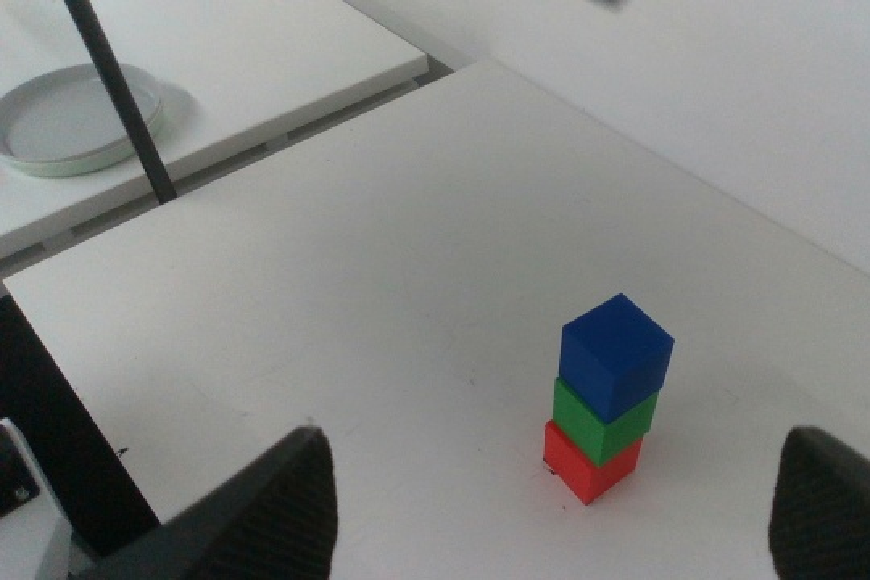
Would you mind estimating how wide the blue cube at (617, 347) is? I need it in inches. About 2.6 in across.
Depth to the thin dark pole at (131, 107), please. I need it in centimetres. Approximately 66.6 cm.
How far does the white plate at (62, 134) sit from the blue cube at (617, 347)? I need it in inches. Around 27.3 in.
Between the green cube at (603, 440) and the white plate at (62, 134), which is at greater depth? It would be the white plate.
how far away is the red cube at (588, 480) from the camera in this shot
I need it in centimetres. 50.9 cm from the camera.
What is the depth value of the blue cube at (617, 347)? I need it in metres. Around 0.433 m.
